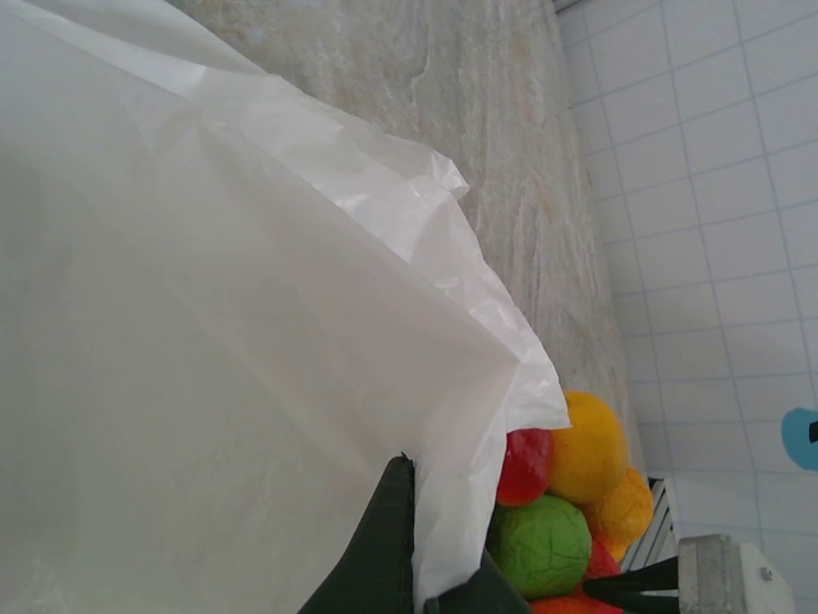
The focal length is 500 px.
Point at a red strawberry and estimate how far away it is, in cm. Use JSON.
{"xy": [527, 466], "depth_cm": 30.1}
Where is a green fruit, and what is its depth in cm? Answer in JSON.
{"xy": [541, 550], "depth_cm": 30.8}
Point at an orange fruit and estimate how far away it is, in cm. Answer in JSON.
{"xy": [589, 457], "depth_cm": 33.6}
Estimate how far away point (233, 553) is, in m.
0.21
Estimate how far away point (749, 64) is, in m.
0.61
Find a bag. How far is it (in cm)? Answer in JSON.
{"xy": [253, 306], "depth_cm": 20.9}
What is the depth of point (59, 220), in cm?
17.9
